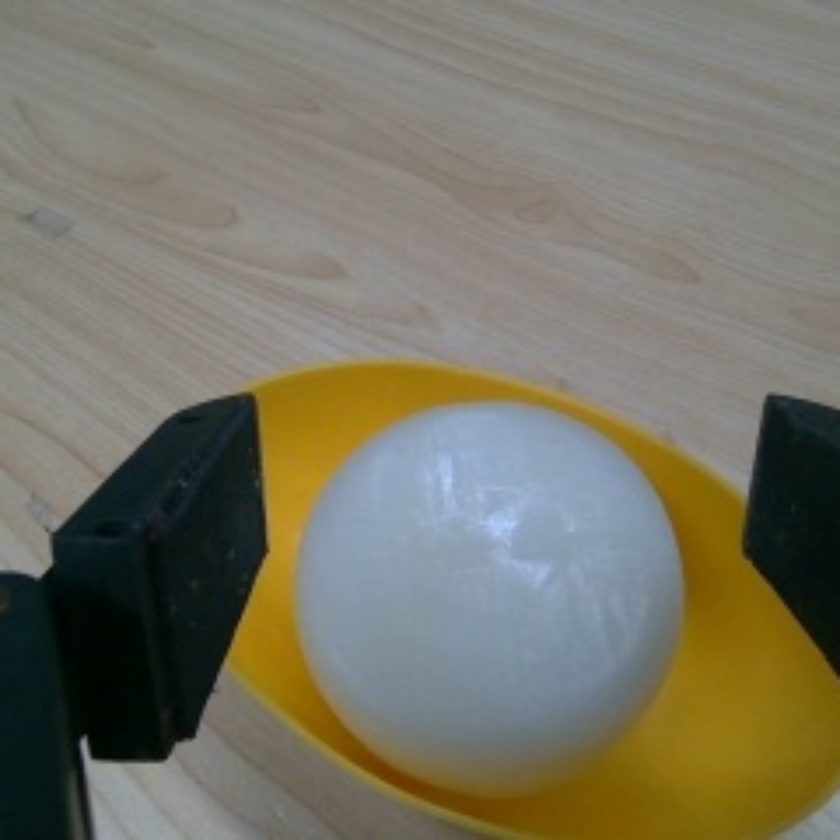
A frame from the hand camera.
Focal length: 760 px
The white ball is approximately 6.1 cm in width.
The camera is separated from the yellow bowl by 12.3 cm.
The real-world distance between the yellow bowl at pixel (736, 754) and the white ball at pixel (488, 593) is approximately 5.0 cm.
